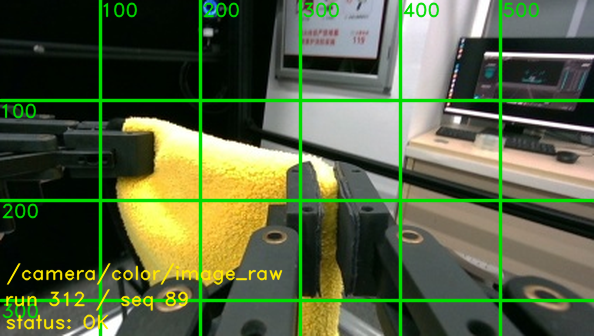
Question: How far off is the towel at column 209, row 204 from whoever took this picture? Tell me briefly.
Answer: Roughly 159 millimeters.

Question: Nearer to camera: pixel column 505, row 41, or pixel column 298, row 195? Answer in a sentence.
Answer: Pixel column 298, row 195 is nearer the lens.

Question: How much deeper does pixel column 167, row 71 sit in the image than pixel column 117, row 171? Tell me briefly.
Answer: 1123 millimeters.

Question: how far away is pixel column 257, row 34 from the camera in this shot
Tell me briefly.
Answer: 1385 millimeters.

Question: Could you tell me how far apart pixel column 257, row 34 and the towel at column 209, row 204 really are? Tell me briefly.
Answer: Around 1382 millimeters.

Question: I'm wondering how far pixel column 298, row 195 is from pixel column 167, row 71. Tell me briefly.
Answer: Around 1382 millimeters.

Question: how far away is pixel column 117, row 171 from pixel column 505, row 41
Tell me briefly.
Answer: Close to 1631 millimeters.

